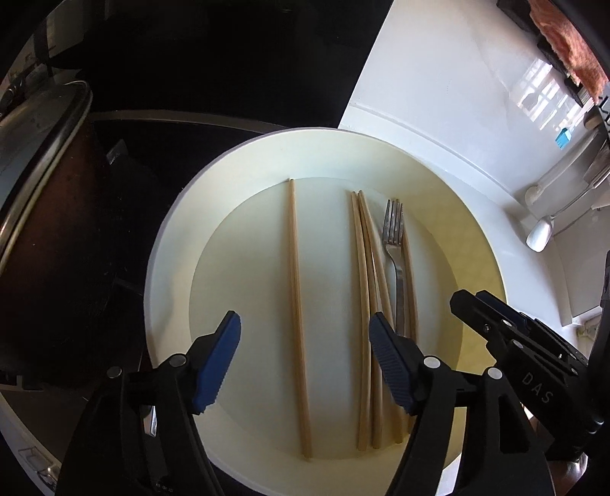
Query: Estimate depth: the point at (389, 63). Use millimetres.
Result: Estimated at 226 millimetres.
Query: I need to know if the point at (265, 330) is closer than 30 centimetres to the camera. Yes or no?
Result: yes
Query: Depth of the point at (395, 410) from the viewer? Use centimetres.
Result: Somewhere near 14.9 centimetres.
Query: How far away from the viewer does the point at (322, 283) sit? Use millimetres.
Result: Estimated at 182 millimetres.
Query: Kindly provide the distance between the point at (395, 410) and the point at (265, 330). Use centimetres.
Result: I get 12.4 centimetres.
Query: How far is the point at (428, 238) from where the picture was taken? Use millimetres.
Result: I'd estimate 232 millimetres.
